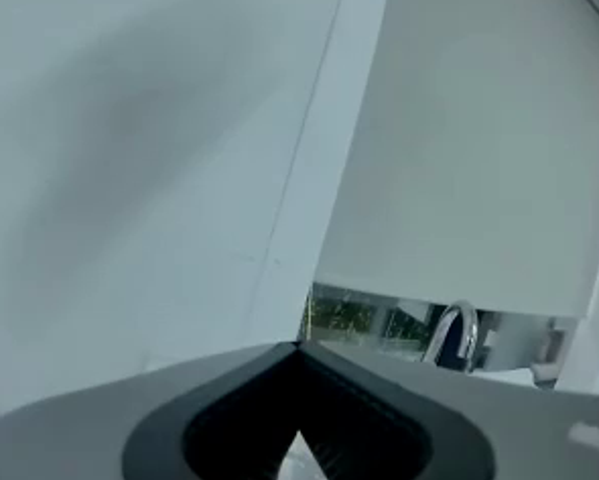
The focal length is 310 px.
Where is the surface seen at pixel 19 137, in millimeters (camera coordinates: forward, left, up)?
(374, 458, 151)

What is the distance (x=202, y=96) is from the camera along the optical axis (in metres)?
0.444

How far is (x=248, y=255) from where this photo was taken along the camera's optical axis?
1.673 ft

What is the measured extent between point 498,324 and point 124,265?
1697 millimetres

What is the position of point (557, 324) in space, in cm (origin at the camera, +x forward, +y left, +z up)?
(156.5, -157.0, -56.8)

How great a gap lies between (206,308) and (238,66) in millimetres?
410

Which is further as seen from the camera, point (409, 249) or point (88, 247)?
point (409, 249)

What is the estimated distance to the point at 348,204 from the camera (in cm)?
72.0

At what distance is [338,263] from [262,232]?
0.935ft

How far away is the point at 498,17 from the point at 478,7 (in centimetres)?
10.1

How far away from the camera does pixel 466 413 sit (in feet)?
0.219

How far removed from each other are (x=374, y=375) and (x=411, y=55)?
85.2cm

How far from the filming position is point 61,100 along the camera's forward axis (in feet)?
1.260

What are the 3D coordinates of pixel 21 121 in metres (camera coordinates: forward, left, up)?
(0.370, 0.456, 0.177)

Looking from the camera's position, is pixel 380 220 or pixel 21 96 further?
pixel 380 220

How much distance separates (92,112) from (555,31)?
1.601 m

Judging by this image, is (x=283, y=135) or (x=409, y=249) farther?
(x=409, y=249)

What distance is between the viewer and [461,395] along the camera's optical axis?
76 millimetres

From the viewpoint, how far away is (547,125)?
89.3 cm

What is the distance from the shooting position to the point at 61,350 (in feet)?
1.481

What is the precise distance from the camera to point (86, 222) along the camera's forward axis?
431 mm
